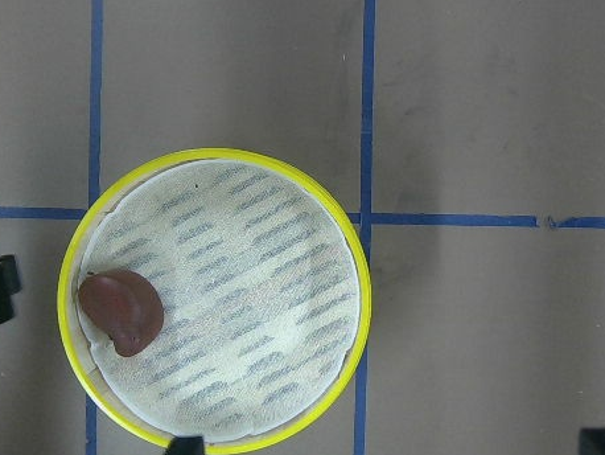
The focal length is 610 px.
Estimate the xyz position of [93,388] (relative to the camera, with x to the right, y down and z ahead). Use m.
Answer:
(-0.148, 0.114, 0.447)

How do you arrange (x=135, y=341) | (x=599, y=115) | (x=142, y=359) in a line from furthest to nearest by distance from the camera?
1. (x=599, y=115)
2. (x=142, y=359)
3. (x=135, y=341)

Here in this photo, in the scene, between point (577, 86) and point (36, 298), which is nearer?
point (577, 86)

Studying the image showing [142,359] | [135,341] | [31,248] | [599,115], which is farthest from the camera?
[31,248]

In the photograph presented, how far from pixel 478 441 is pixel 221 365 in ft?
0.818

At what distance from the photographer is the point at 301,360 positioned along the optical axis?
0.464 m

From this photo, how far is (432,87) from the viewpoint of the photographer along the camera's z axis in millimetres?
534

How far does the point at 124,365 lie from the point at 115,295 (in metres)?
0.066

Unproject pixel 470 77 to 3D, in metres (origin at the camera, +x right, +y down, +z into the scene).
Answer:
(0.149, -0.133, 0.531)

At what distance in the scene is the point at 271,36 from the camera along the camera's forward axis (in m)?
0.542

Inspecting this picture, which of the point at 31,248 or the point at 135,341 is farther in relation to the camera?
the point at 31,248

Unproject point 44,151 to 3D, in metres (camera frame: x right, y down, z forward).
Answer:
(-0.230, -0.068, 0.562)

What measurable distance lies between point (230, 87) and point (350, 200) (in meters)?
0.146

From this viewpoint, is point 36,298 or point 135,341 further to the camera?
point 36,298

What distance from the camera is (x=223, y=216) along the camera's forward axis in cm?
46.7

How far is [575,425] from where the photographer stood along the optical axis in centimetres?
53.9

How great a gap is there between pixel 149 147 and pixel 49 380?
229mm

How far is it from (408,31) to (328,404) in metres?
0.324

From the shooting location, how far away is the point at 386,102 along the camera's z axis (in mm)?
537

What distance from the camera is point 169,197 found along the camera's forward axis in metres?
0.469

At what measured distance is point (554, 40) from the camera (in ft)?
1.718

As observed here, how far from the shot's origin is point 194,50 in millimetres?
547

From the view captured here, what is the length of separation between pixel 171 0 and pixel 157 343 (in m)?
0.297
